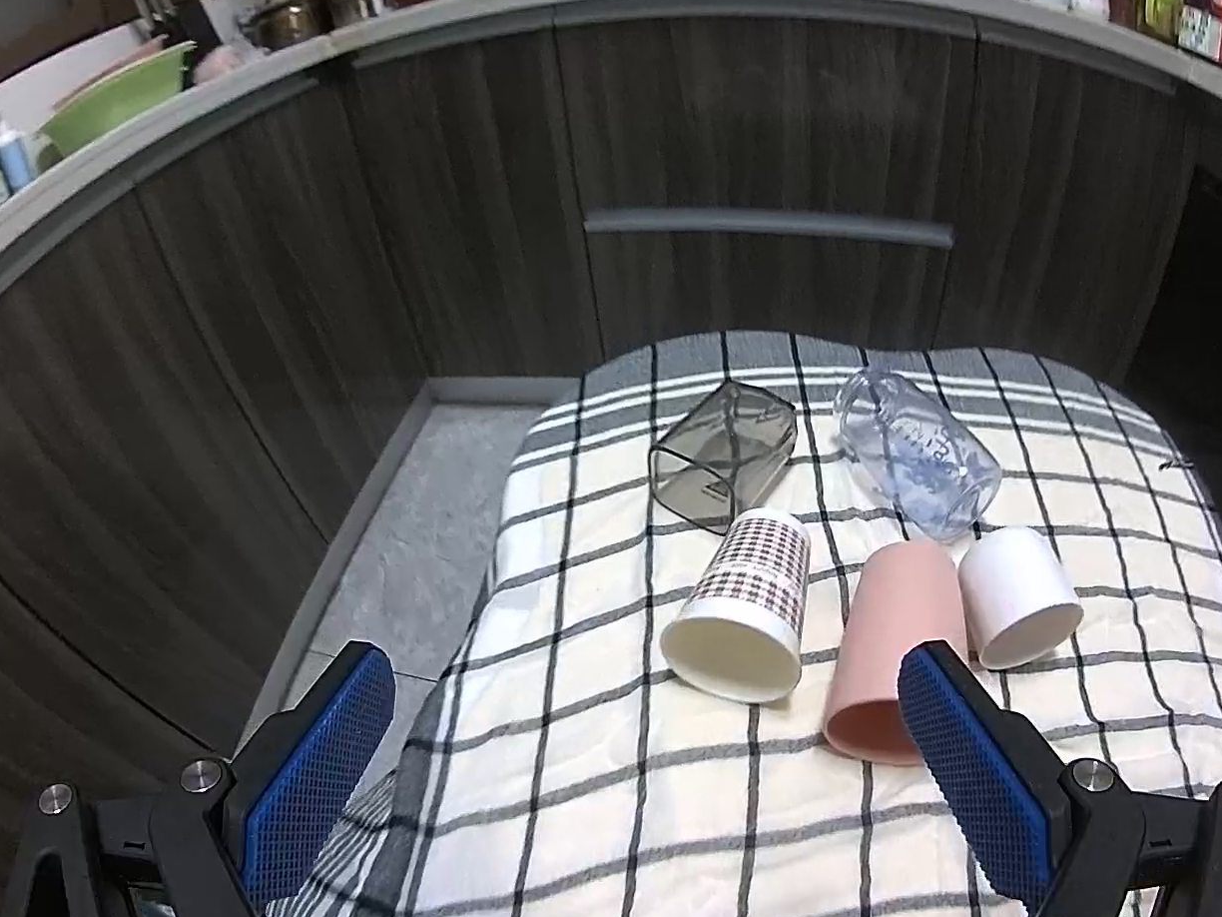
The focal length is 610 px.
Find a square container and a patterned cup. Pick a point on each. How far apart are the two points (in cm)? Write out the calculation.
Square container: at (723, 458), depth ≈ 38.2 cm
Patterned cup: at (742, 604), depth ≈ 29.1 cm
Difference in the image plane ≈ 7.3 cm
Depth difference = 38.2 − 29.1 = 9.1 cm
Distance = √(difference in the image plane² + depth difference²) = √(7.3² + 9.1²) = 11.7 cm
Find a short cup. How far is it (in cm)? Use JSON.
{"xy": [1017, 598], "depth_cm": 28.3}
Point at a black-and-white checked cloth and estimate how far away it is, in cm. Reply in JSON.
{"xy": [653, 842], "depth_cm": 27.1}
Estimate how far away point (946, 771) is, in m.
0.085
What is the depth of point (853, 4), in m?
0.612
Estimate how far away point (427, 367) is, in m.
1.235
